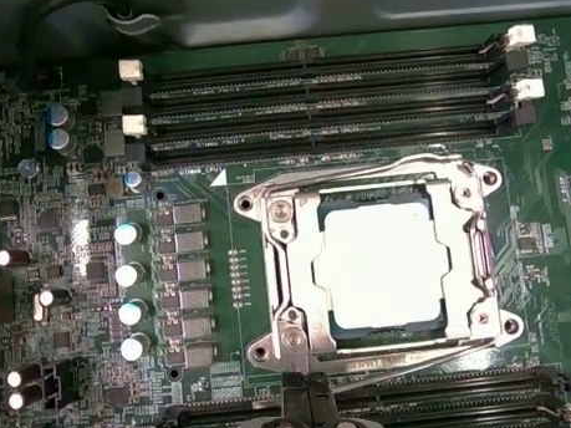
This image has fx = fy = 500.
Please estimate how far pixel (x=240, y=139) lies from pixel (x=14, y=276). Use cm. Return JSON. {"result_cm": 10.0}
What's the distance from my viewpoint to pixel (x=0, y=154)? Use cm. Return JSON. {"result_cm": 18.5}
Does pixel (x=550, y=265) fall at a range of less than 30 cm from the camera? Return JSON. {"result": true}
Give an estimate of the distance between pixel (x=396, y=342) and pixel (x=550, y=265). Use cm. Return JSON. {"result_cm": 6.7}
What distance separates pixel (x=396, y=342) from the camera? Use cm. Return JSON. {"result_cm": 18.1}
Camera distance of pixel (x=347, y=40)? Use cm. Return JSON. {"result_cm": 19.3}
